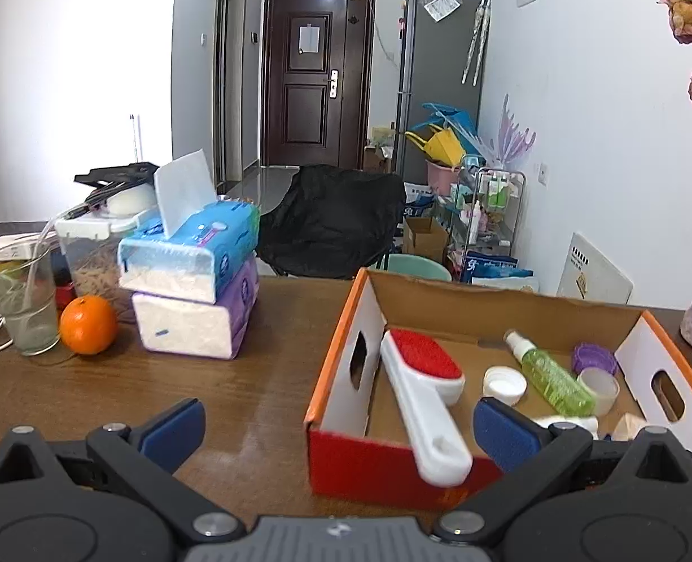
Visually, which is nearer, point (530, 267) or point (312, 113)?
point (530, 267)

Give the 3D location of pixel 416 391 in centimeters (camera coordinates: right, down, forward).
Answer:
(4.6, 7.1, 26.5)

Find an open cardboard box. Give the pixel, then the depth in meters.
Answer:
(337, 367), 0.293 meters

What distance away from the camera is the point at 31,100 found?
2213 mm

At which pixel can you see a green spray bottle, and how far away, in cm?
(549, 373), 35.2 cm

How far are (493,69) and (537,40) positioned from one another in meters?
0.748

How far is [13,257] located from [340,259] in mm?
1171

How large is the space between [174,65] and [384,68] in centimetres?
255.6

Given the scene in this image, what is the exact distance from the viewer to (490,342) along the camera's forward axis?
438mm

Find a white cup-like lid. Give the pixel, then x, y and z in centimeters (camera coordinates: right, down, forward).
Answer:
(600, 387), at (25.0, 10.2, 35.1)

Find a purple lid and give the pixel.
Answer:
(594, 359)

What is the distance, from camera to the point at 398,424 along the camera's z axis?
1.079ft

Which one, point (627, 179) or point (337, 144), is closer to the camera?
point (627, 179)

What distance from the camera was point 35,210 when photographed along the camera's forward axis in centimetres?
261.1

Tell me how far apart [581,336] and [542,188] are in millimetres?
1491

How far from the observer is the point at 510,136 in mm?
2058

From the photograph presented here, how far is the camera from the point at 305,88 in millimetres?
4266

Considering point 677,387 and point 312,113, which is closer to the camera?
point 677,387

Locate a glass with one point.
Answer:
[21,299]

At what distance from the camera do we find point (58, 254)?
0.414 m

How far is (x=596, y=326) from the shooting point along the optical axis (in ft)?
1.342

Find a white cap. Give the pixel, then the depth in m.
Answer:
[504,385], 0.355 m

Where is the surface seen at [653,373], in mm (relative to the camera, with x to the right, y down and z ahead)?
(314, 90, 339)
